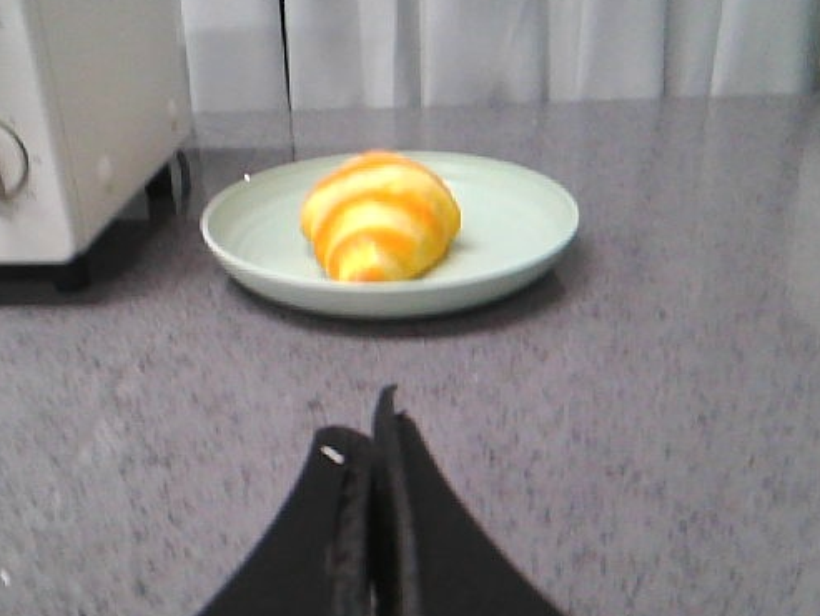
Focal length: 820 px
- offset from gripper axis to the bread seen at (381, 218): right by 0.3 inches and down by 1.9 inches
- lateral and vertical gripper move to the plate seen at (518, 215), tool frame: right by 3.5 inches and down by 2.7 inches
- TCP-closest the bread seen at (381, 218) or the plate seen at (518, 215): bread
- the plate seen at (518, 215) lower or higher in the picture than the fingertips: higher
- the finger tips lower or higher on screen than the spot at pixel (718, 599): higher
